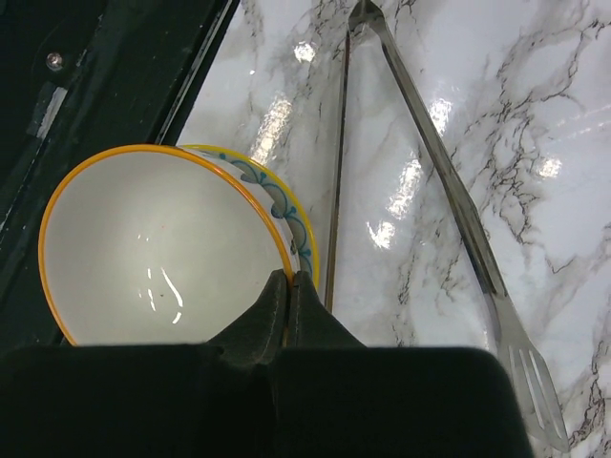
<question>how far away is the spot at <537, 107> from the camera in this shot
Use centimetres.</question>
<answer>23.0 centimetres</answer>
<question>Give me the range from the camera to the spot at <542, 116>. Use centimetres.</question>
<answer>23.0 centimetres</answer>
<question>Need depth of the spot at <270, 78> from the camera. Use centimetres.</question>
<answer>23.7 centimetres</answer>
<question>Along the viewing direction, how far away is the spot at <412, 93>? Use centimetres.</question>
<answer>23.1 centimetres</answer>
